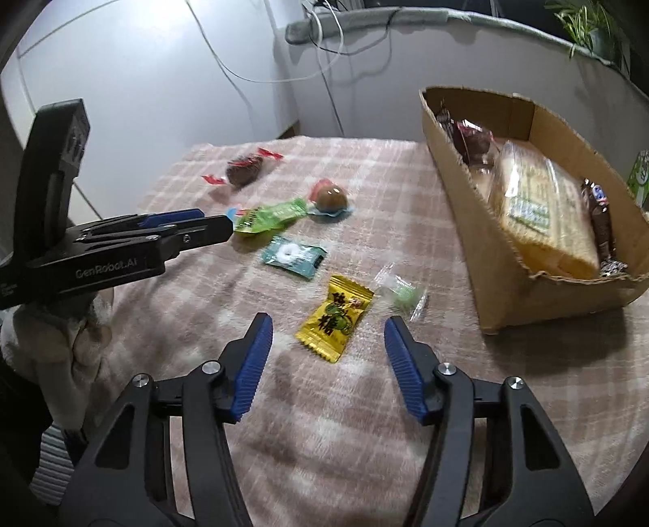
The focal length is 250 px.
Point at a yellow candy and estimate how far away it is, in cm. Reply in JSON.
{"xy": [325, 332], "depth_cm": 13.5}
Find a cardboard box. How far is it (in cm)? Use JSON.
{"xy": [510, 295], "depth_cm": 8.5}
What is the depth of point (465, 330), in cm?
12.2
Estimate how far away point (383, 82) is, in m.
0.509
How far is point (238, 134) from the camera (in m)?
0.507
